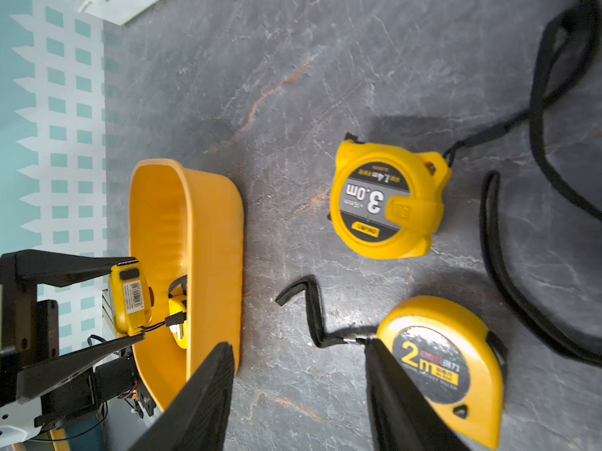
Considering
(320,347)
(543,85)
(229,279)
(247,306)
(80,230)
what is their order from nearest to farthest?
(543,85) → (320,347) → (229,279) → (247,306) → (80,230)

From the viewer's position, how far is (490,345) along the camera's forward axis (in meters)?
0.117

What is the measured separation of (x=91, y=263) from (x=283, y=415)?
0.217m

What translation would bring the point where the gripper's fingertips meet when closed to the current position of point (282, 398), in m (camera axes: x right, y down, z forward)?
(-0.017, 0.103, 0.146)

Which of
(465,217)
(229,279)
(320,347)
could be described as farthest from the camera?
(229,279)

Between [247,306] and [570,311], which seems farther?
[247,306]

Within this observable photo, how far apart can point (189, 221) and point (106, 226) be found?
0.676 metres

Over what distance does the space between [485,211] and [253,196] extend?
0.189m

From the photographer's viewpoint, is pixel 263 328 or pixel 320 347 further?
pixel 263 328

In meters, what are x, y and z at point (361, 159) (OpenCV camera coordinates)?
(0.033, -0.035, 0.141)

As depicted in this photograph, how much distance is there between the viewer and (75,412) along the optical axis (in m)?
0.420

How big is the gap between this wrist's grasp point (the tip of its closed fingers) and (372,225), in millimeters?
74

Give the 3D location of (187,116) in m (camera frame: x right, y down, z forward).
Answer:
(-0.152, -0.136, 0.332)

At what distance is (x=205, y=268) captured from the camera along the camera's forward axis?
0.715 ft

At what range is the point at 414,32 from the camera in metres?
0.147

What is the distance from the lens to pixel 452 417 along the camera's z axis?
4.94 inches

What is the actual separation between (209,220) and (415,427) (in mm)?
194

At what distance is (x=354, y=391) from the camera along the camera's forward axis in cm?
19.0

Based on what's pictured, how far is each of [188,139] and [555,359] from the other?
1.249 feet

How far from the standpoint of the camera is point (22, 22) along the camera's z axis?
51.5 centimetres

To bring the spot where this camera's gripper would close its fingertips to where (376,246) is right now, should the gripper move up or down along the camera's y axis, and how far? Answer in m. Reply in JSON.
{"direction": "up", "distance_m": 0.038}

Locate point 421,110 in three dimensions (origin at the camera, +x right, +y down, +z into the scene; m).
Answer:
(0.070, -0.063, 0.147)

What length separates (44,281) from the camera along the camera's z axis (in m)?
0.213

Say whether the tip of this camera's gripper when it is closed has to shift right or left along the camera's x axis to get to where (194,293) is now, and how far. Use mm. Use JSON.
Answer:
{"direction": "left", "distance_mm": 88}

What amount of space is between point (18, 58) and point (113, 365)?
63.6 cm

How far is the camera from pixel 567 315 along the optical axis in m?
0.115

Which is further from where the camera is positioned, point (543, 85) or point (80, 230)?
point (80, 230)
